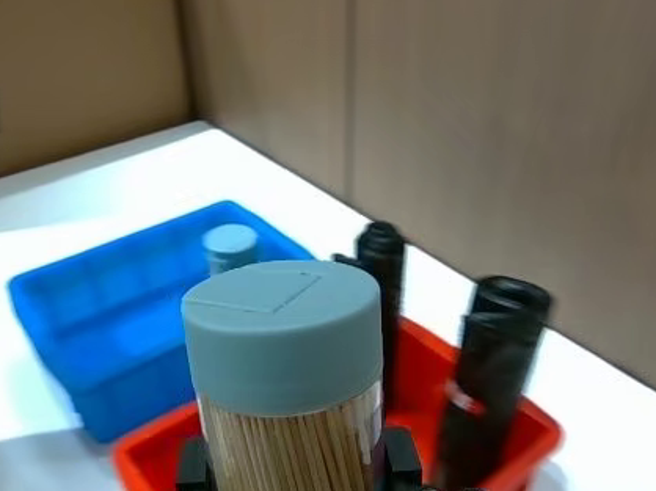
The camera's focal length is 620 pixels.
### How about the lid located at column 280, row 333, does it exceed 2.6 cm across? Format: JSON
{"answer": true}

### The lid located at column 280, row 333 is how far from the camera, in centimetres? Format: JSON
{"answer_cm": 12.9}

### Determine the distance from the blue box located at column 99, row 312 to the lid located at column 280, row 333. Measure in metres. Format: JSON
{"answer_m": 0.522}

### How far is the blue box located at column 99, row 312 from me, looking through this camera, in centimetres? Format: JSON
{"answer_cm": 61.6}

